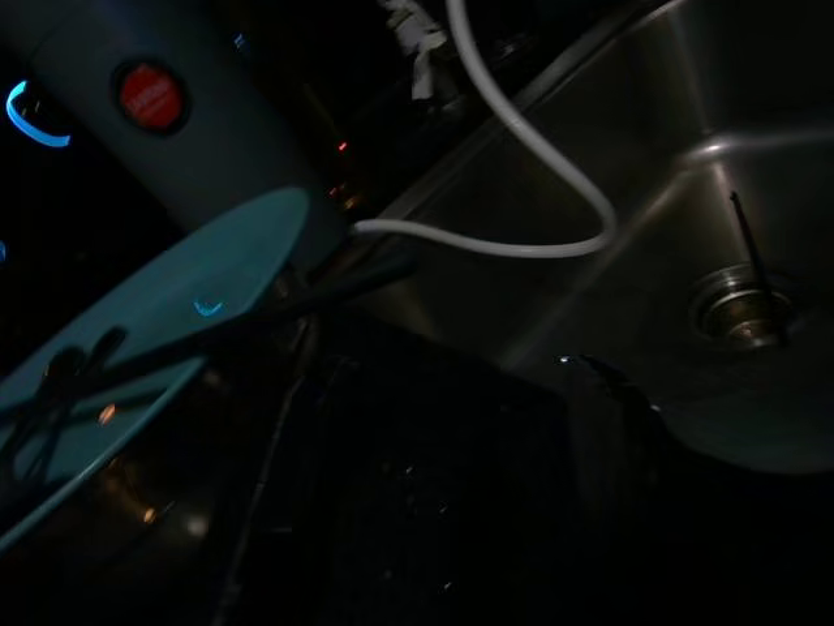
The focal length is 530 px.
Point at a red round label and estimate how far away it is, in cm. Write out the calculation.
Pixel: (151, 98)
Edges: (128, 114), (175, 82)
Span in pixels = √((175 - 128)² + (114 - 82)²) = 57 px
Real span ≈ 3.6 cm
Depth = focal length × real span / span in pixels = 530 × 3.6 / 57 = 33.5 cm
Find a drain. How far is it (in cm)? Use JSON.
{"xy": [734, 313], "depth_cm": 46.0}
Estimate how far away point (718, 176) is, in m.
0.57
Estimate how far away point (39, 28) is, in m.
0.31
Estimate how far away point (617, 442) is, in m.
0.07
